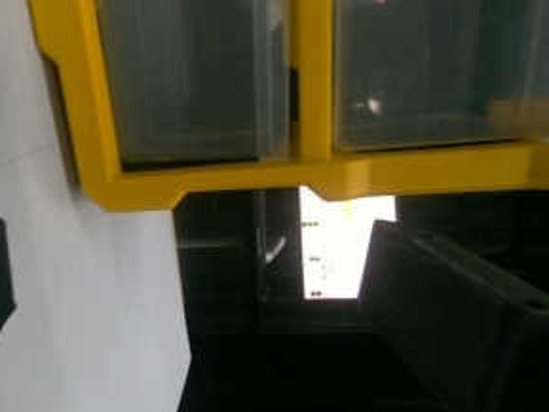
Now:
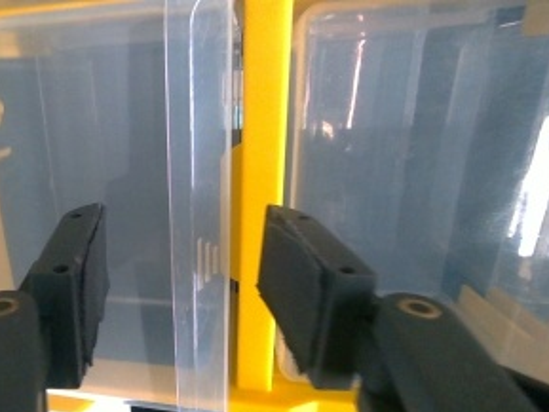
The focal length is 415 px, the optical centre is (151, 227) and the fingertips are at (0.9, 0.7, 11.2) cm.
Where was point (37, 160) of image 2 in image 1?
out of view
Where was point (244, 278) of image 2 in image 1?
[302, 63]
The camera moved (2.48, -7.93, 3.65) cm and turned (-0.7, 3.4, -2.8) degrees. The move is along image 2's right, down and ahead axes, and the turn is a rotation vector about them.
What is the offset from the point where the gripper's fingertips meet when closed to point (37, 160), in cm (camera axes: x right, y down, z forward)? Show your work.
Match in image 1: out of view, so can't triangulate
Depth ~ 12.0 cm
Right of the camera = (x - centre x) * depth / focal length = (37 - 151) * 12.0 / 415 = -3.3 cm
Down from the camera = (y - centre y) * depth / focal length = (160 - 227) * 12.0 / 415 = -1.9 cm
From the fingertips = (right, down, depth) - fingertips = (-3.3, -1.9, 12.0) - (0.9, 0.7, 11.2) = (-4.2, -2.6, 0.8) cm
Would closing now pinch that exact spot? no
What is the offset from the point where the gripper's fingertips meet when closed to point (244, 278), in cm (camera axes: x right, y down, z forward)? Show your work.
Match in image 1: (302, 63)
Lens distortion: small
Without the rotation = (302, 63) rotated by (0.7, -3.4, 2.8) degrees = (283, 67)
Shift in y = 67 - 278 = -211 px
Pixels from centre = 67 - 227 = -160 px
Depth = (focal length * move down - pixels from centre * move ahead) / shift = (415 * (-7.93) - (-160) * 3.65) / (-211) = (-3290.95 - (-584)) / (-211) = -2706.95 / (-211) = 12.8 cm
Right of the camera = (x - centre x) * depth / focal length = (244 - 151) * 12.8 / 415 = 2.9 cm
Down from the camera = (y - centre y) * depth / focal length = (278 - 227) * 12.8 / 415 = 1.6 cm
From the fingertips = (right, down, depth) - fingertips = (2.9, 1.6, 12.8) - (0.9, 0.7, 11.2) = (2.0, 0.9, 1.6) cm
Would closing now pinch that exact spot? maybe
